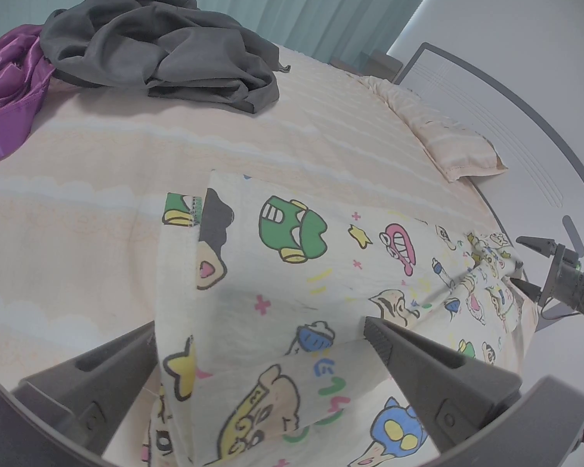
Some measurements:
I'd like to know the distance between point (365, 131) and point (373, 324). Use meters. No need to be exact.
0.36 meters
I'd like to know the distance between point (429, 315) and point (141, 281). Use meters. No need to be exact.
0.19 meters
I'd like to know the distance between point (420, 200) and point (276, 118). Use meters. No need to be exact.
0.24 meters
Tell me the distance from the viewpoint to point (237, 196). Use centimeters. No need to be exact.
12 centimeters
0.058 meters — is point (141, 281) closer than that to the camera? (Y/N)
N
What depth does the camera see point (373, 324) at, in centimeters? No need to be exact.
9 centimeters
